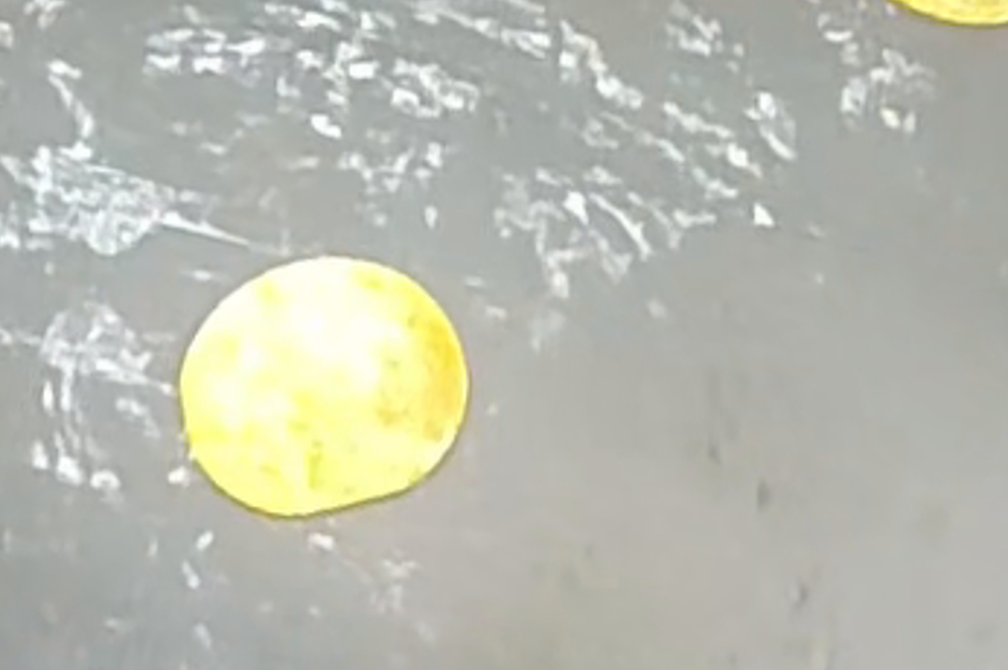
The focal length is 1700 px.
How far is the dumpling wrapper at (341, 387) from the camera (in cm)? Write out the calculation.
Edge pixels: (178, 387), (470, 387)
Physical size: about 9.6 cm
Apparent size = 470 - 178 = 292 px
Distance from the camera = focal length * physical size / apparent size = 1700 * 9.6 / 292 = 55.9 cm
